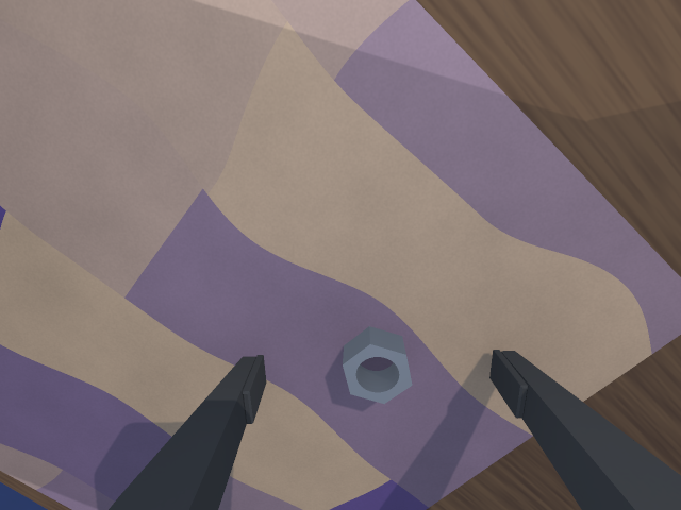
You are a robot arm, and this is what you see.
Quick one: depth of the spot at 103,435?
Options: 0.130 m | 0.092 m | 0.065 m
0.130 m
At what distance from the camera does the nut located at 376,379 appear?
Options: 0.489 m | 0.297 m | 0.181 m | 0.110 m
0.110 m
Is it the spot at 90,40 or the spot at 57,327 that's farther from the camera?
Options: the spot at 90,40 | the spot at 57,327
the spot at 57,327
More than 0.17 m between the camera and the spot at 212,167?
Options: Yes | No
No
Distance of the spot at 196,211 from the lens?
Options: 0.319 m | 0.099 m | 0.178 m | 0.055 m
0.099 m
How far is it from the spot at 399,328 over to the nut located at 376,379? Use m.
0.018 m
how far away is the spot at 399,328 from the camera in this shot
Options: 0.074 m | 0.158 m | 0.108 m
0.108 m
